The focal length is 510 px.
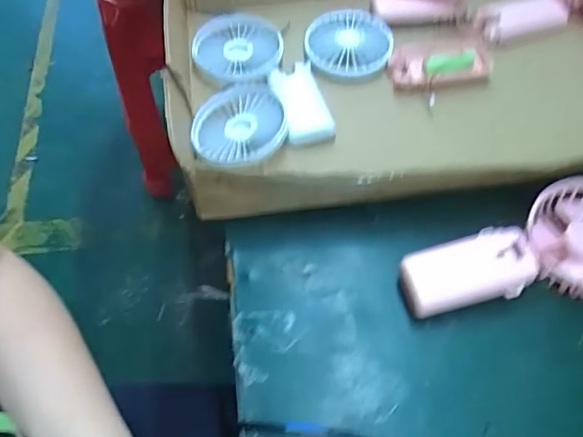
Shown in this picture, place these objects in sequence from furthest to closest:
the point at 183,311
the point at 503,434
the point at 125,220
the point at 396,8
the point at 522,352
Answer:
the point at 125,220, the point at 183,311, the point at 396,8, the point at 522,352, the point at 503,434

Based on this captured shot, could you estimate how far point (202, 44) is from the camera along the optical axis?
52.9cm

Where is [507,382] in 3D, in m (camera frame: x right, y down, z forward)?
(0.154, 0.117, 0.347)

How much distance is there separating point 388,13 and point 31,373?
48.5 centimetres

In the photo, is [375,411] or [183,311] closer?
[375,411]

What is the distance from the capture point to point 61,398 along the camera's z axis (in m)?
0.27

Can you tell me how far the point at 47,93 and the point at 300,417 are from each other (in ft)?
4.96

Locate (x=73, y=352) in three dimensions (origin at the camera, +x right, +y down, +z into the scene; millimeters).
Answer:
(-134, 83, 308)

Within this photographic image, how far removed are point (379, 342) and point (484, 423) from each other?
8.8cm

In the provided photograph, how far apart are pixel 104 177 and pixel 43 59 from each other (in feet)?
1.59

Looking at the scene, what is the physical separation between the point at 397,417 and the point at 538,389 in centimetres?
10.7

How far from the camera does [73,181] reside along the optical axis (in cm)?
134.9

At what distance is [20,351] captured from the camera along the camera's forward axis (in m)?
0.29

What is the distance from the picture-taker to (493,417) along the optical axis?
13.02 inches

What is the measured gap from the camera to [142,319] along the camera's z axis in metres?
1.17

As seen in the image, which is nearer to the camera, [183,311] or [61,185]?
[183,311]

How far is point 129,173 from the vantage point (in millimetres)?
1295

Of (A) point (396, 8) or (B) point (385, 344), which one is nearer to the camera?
(B) point (385, 344)

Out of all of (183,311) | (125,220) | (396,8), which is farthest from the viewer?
(125,220)

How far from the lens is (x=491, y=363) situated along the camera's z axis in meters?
0.35

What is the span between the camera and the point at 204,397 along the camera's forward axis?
0.54 metres

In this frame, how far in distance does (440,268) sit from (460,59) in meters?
0.23

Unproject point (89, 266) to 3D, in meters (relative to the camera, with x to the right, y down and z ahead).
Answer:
(-0.501, 0.125, 1.260)
